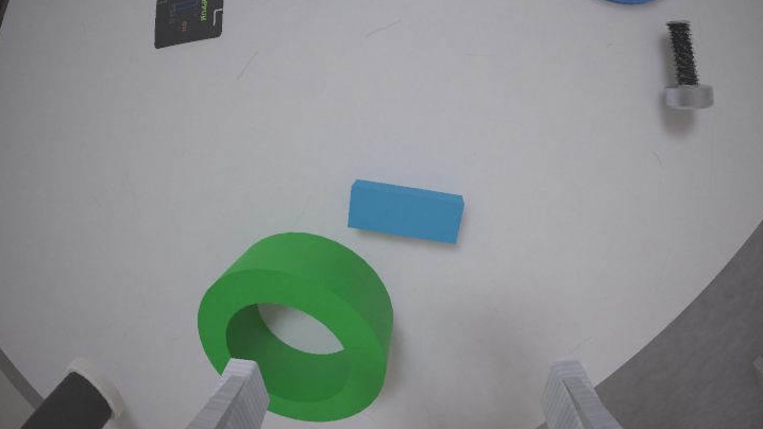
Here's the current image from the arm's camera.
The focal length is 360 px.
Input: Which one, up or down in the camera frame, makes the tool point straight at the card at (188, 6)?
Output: up
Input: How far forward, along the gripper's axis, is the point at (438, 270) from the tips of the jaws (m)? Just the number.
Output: 0.123
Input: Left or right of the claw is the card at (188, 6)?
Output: left
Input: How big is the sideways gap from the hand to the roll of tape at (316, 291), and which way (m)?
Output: left: 0.043
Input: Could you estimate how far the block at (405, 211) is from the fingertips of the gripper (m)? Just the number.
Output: 0.111
